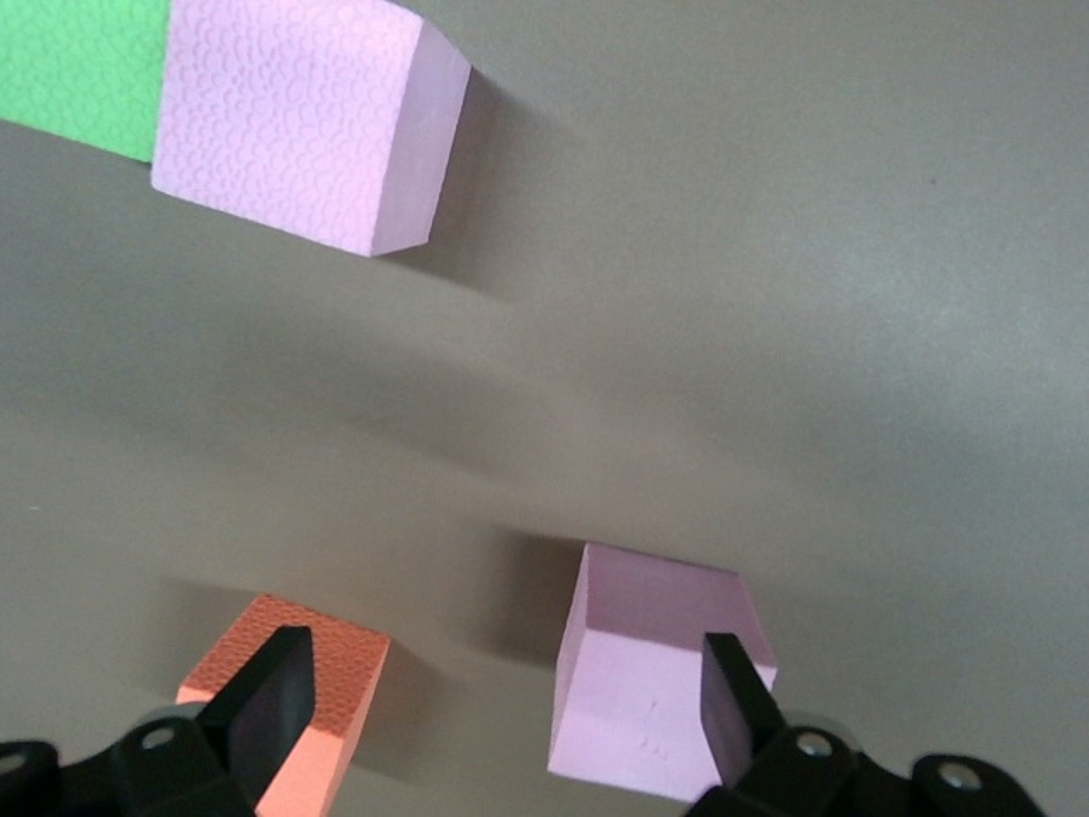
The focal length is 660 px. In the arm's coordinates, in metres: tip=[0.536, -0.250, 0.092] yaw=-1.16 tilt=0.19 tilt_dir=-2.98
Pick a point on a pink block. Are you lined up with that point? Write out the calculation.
Pink block: pixel (625, 715)
Where the gripper would land: (535, 506)
Gap right in the picture ≈ 0.033 m
Gap up in the picture ≈ -0.049 m
Picture right, in the arm's axes = (cos(yaw), sin(yaw)) = (cos(-1.16), sin(-1.16)) = (0.399, -0.917)
Picture up, in the arm's axes = (-sin(yaw), cos(yaw)) = (0.917, 0.399)
Move = gap right × picture right + gap up × picture up = 0.033 × (0.399, -0.917) + (-0.049) × (0.917, 0.399) = (-0.032, -0.050) m
New position = tip + move = (0.536, -0.250) + (-0.032, -0.050) = (0.504, -0.300) m
Length of the move = √((-0.032)² + (-0.050)²) = 0.059 m
Lined up (within 0.02 m)? 0.059 ≥ 0.02, so no
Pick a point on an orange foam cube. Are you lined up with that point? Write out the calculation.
Orange foam cube: pixel (349, 654)
Where the gripper would land: (535, 506)
Gap right in the picture ≈ -0.074 m
Gap up in the picture ≈ -0.058 m
Picture right, in the arm's axes = (cos(yaw), sin(yaw)) = (cos(-1.16), sin(-1.16)) = (0.399, -0.917)
Picture up, in the arm's axes = (-sin(yaw), cos(yaw)) = (0.917, 0.399)
Move = gap right × picture right + gap up × picture up = -0.074 × (0.399, -0.917) + (-0.058) × (0.917, 0.399) = (-0.083, 0.045) m
New position = tip + move = (0.536, -0.250) + (-0.083, 0.045) = (0.453, -0.205) m
Length of the move = √((-0.083)² + 0.045²) = 0.094 m
Lined up (within 0.02 m)? 0.094 ≥ 0.02, so no
